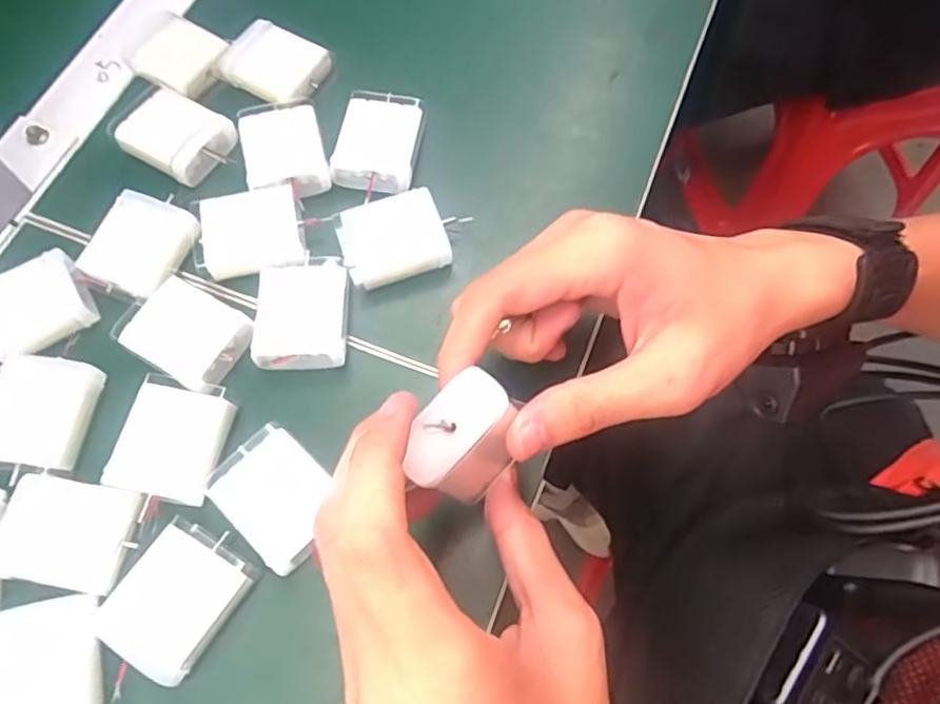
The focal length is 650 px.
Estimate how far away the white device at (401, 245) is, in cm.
32.7
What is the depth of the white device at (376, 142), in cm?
34.7
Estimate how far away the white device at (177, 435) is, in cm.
28.0
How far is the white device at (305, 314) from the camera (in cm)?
30.8
